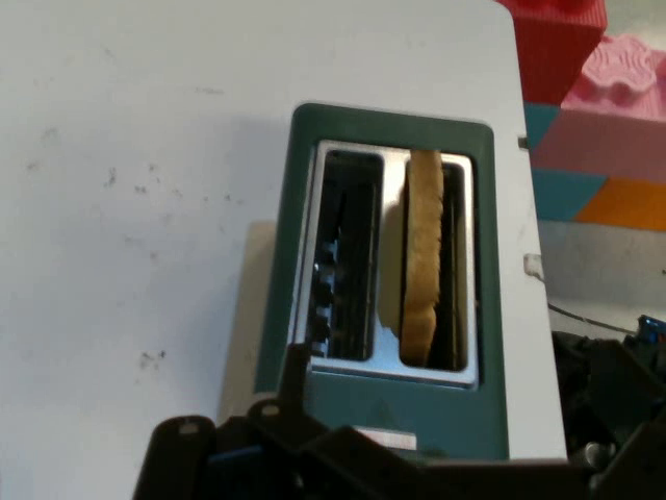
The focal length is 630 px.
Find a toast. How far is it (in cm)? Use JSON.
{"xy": [421, 255], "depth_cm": 28.6}
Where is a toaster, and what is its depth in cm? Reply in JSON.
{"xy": [385, 418], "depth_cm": 29.6}
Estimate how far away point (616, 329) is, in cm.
112.5
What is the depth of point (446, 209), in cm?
37.5
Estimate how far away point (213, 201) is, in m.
0.530
